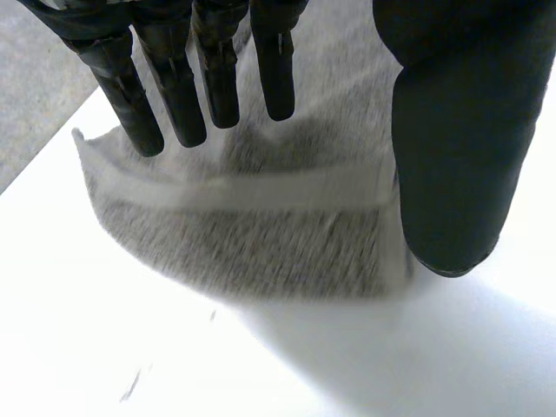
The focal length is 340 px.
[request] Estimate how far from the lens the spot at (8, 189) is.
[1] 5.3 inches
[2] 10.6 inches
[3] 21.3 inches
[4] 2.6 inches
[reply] [3]
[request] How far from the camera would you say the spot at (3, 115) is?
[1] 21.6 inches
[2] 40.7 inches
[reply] [1]
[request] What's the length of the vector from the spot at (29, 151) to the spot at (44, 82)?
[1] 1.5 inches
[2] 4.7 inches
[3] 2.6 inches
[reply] [2]
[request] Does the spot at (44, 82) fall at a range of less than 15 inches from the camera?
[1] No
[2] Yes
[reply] [1]
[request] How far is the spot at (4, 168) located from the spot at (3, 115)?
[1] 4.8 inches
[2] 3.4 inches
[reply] [2]
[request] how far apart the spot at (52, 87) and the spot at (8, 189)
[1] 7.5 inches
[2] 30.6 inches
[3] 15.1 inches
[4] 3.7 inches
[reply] [1]
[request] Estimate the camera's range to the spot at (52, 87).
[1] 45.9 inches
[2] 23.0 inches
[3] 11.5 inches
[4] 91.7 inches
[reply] [2]
